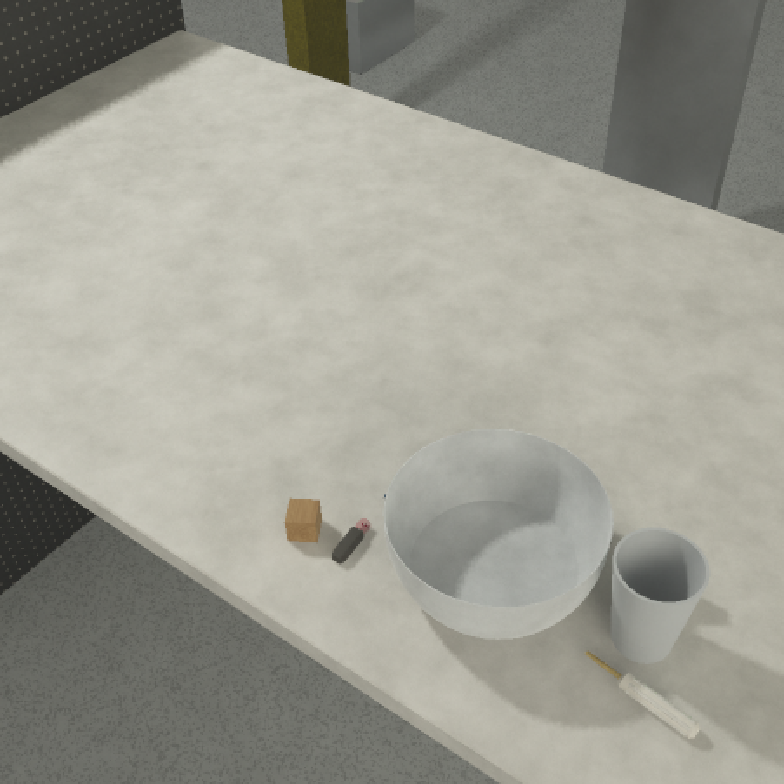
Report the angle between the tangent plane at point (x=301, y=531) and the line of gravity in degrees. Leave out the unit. 2
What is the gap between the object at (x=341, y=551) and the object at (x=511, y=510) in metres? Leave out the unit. 0.038
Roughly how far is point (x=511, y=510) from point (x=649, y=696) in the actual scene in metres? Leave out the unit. 0.241
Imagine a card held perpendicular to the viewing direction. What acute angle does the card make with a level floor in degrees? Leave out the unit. 46
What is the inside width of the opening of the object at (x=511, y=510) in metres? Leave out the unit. 0.209
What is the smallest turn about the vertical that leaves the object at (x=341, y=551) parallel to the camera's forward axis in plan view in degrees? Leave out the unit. 33
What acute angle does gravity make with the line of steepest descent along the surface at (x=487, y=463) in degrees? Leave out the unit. 14
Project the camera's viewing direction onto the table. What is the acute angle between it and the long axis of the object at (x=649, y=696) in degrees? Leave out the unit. 45
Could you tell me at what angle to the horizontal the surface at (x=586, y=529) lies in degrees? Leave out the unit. 68
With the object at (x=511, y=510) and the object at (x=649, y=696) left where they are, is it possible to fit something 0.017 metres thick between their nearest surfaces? Yes.
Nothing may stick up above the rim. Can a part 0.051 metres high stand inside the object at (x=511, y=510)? Yes.
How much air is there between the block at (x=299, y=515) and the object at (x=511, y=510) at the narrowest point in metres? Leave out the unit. 0.077
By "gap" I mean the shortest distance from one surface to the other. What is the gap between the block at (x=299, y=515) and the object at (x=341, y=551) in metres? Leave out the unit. 0.024
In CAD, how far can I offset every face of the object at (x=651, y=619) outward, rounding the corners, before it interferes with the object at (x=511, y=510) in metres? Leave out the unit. 0.011
